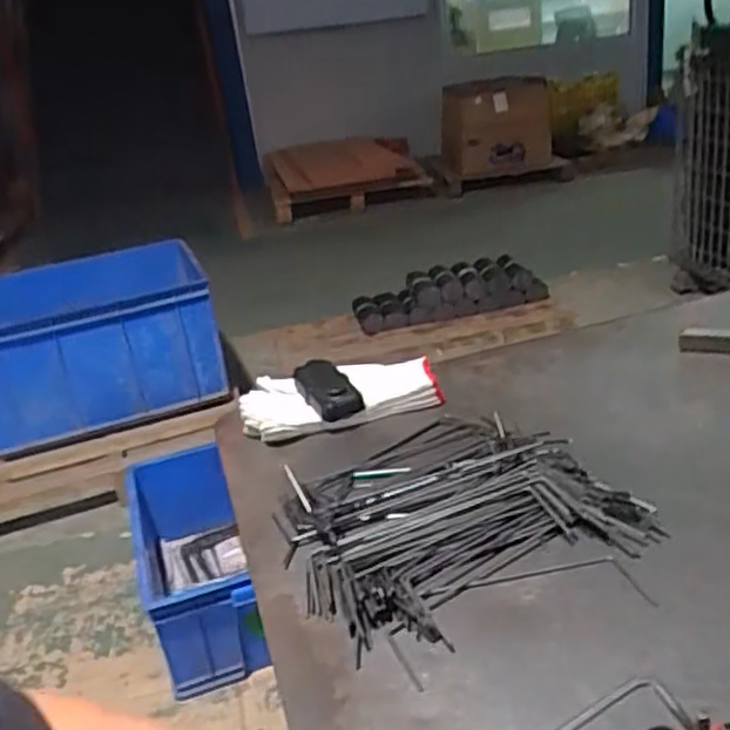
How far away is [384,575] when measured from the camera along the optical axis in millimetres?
576

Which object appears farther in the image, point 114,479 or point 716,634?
point 114,479

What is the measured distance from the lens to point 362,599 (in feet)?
1.849

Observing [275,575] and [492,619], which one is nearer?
[492,619]

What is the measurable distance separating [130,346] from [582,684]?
192.7cm

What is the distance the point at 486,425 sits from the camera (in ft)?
2.513

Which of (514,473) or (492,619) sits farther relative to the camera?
(514,473)

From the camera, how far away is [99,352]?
7.121 feet

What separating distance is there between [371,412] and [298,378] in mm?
104

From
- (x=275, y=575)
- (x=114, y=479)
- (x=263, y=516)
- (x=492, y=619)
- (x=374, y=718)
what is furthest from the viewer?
(x=114, y=479)

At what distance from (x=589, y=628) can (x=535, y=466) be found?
0.162 meters

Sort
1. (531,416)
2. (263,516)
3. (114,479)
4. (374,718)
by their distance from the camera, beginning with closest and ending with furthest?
(374,718), (263,516), (531,416), (114,479)

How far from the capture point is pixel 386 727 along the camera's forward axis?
483 mm

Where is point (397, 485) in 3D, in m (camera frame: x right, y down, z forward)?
(0.029, 0.109, 0.696)

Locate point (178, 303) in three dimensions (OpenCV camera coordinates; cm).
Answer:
(-51.3, -17.0, 212.9)

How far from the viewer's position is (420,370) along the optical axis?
85.7cm

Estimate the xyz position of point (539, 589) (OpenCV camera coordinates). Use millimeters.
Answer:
(128, 165, 568)

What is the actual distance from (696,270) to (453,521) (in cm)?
234.8

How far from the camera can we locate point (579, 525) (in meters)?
0.610

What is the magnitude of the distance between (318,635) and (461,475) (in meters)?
0.195

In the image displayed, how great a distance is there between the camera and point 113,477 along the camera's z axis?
202.5cm

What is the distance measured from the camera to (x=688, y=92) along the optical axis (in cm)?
259.3

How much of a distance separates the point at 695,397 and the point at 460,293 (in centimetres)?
181.6
